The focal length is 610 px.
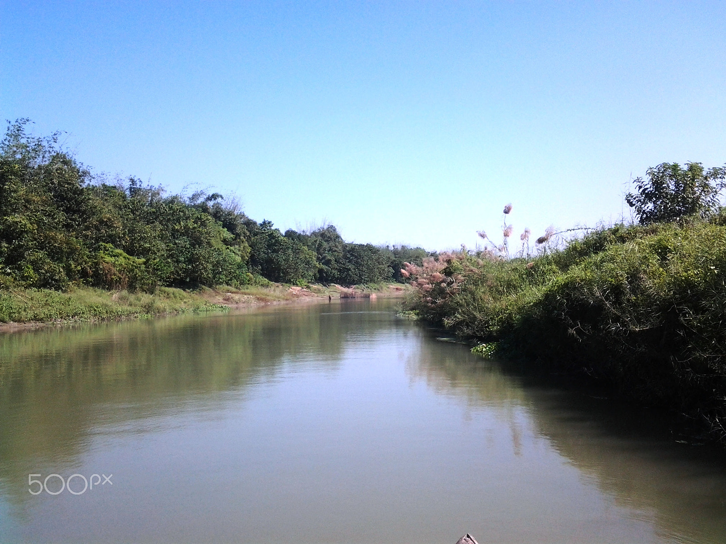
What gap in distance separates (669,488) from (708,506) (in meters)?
0.51

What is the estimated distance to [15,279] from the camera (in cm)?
2645

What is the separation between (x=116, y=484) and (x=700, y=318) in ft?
23.5

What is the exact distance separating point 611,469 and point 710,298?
96.6 inches

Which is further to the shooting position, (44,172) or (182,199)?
(182,199)

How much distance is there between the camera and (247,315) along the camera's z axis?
3450cm

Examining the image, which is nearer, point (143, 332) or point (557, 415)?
point (557, 415)

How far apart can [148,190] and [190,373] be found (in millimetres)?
48131

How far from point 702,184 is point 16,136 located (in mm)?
38719

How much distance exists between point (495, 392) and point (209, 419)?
5.29 metres

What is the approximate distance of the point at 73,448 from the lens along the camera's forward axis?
7863 mm

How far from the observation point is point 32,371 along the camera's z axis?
1362 cm

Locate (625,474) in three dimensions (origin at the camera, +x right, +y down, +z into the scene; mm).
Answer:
(2975, 2300, 6902)

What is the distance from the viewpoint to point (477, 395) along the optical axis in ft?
37.0

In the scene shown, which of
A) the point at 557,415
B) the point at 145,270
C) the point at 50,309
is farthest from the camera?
the point at 145,270

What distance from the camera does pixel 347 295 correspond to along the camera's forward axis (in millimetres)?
65375

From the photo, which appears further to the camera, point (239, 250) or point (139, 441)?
point (239, 250)

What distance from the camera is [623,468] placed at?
707 centimetres

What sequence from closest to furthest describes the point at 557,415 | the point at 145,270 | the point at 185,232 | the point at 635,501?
the point at 635,501 → the point at 557,415 → the point at 145,270 → the point at 185,232

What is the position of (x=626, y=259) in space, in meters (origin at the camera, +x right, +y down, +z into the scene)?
(4.52, -0.21, 10.42)

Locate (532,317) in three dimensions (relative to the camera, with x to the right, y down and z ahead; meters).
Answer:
(3.85, 1.03, 13.76)

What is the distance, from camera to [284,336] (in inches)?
867

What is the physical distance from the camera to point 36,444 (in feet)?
26.2
